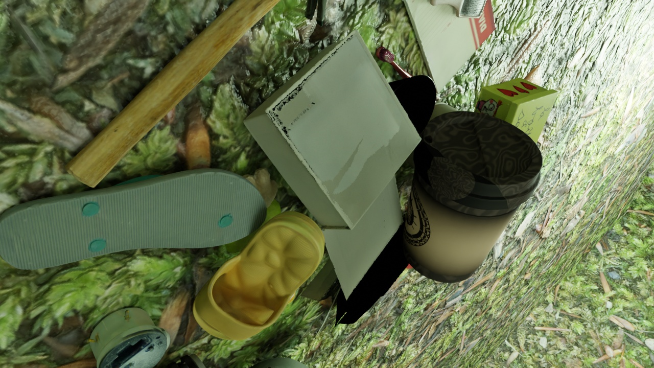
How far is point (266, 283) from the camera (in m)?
0.547
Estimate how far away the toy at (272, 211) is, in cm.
60.8
